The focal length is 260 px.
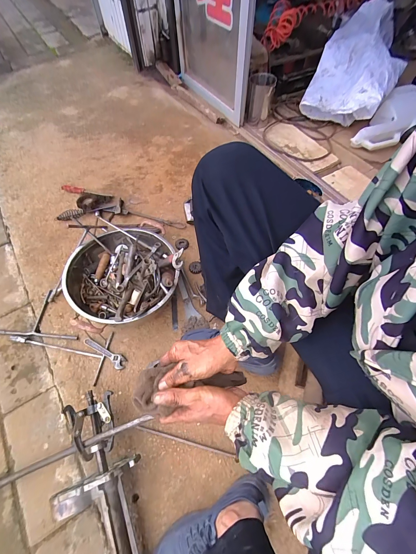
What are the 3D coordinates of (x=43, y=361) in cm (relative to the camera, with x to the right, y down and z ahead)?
(-49.0, 25.1, 77.7)

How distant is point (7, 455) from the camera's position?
2.192 feet

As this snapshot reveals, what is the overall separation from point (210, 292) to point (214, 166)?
310 mm

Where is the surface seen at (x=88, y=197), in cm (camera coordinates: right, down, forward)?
(-50.2, -33.5, 110.0)

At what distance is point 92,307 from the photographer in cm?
77.8

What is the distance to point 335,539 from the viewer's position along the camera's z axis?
0.24 m

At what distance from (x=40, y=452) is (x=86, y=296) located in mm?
411

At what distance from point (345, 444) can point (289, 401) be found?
0.252 feet

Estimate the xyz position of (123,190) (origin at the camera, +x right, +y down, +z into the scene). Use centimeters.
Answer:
(-38.1, -38.8, 117.4)

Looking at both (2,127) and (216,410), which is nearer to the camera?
(216,410)

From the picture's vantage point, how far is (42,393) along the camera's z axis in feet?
2.39

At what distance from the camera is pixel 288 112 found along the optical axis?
1491mm

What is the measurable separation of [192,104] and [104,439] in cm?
185.1

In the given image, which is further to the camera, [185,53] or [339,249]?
[185,53]

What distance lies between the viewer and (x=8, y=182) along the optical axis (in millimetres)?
1280

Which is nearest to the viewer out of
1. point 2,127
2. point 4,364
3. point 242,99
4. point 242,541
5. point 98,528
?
point 242,541

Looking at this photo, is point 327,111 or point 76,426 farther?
point 327,111

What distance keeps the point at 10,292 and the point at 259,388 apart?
0.89 meters

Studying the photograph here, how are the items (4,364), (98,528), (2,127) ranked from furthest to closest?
1. (2,127)
2. (4,364)
3. (98,528)

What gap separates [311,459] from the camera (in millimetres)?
293

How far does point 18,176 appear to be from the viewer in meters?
1.34

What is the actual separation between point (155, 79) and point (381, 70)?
1.68 metres

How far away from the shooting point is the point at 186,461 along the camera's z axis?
0.65 m
